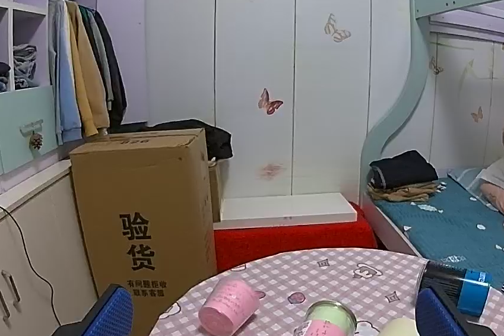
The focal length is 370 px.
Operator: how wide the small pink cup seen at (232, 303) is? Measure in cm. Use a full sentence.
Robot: Measured across, the small pink cup seen at (232, 303) comes to 6 centimeters.
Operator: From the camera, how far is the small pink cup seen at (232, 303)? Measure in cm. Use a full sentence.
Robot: The depth of the small pink cup seen at (232, 303) is 47 centimeters.
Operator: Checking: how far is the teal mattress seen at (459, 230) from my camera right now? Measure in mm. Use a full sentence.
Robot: From the viewpoint of this photo, the teal mattress seen at (459, 230) is 1388 millimeters away.
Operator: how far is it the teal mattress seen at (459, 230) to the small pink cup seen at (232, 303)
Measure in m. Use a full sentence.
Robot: The Euclidean distance from the teal mattress seen at (459, 230) to the small pink cup seen at (232, 303) measures 1.24 meters.
